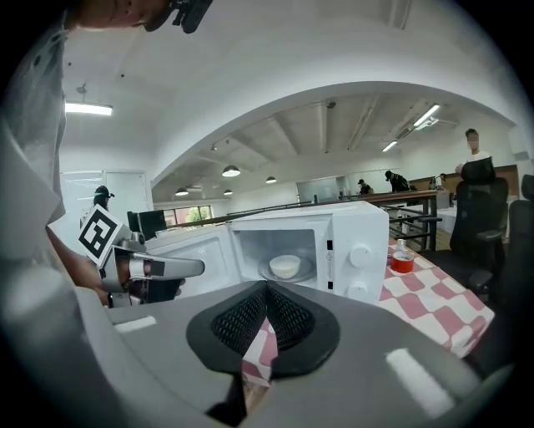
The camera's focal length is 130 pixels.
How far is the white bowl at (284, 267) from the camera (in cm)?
39.4
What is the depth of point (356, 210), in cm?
22.1
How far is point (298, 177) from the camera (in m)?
5.312
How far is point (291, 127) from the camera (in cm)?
346.4
